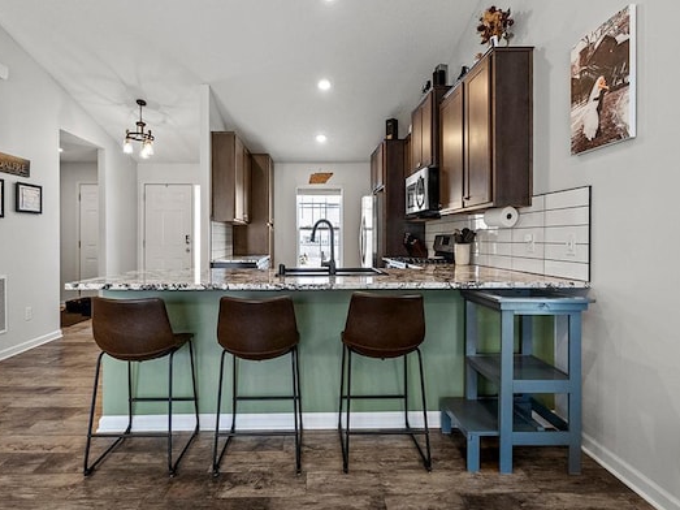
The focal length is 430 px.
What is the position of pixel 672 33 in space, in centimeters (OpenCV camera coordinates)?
(128, -86, 171)

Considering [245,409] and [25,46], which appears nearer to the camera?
[245,409]

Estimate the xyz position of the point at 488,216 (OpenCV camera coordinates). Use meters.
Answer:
(1.02, -0.27, 3.03)

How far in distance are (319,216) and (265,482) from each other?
5709mm

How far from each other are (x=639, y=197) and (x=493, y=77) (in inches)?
44.9

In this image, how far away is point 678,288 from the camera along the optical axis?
174 cm

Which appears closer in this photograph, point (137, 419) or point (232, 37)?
point (137, 419)

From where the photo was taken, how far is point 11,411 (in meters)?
2.72

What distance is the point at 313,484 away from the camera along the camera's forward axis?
1.99m

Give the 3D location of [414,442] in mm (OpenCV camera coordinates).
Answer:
(394, 1012, 2388)

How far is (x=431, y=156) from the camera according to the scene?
3744 mm

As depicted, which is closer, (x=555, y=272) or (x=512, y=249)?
(x=555, y=272)

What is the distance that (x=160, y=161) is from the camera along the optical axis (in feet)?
23.3

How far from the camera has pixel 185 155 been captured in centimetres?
688

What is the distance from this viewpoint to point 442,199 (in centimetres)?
360

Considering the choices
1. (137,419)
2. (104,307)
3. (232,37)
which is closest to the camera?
(104,307)

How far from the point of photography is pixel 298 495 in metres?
1.91

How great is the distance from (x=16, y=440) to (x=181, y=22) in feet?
10.6

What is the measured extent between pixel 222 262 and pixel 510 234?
9.45 ft

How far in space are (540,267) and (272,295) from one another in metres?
1.59

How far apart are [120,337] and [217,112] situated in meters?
3.50

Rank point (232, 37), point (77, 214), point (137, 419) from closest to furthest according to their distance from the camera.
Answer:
1. point (137, 419)
2. point (232, 37)
3. point (77, 214)

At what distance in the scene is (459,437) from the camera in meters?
2.48
